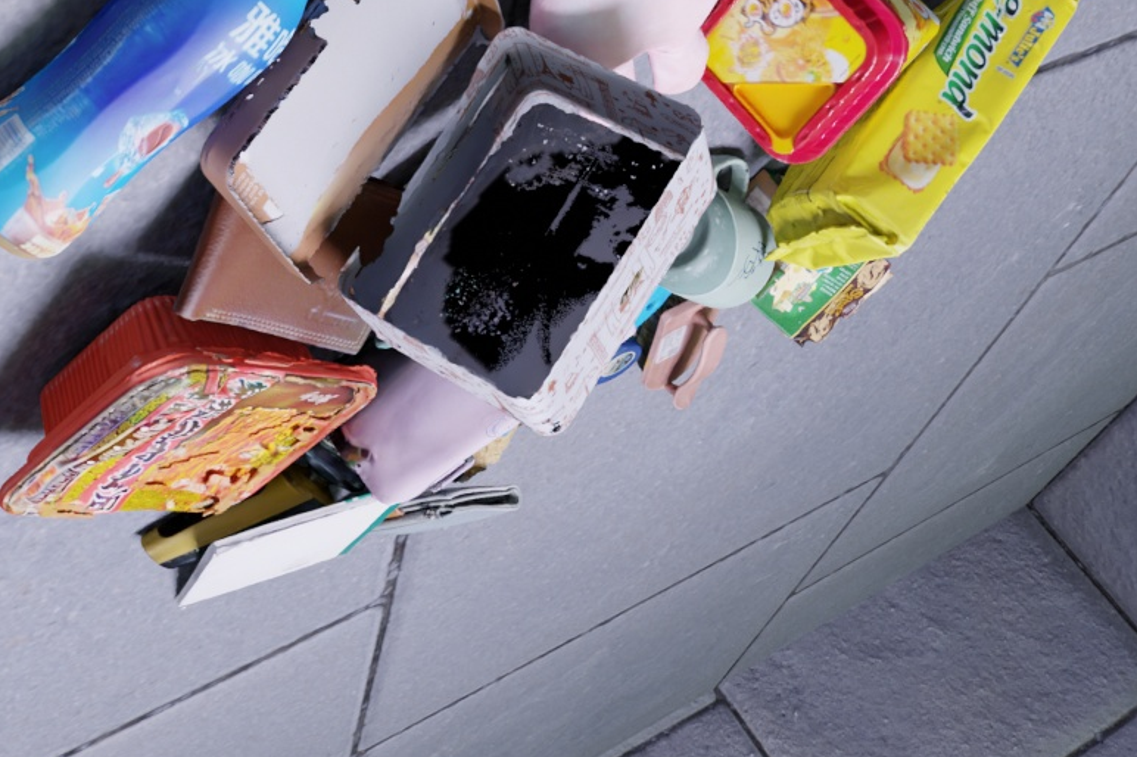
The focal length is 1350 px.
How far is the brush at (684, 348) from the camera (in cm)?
116.1
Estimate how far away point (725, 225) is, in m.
0.961
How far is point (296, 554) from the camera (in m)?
1.022
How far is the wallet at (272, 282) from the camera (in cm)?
72.9
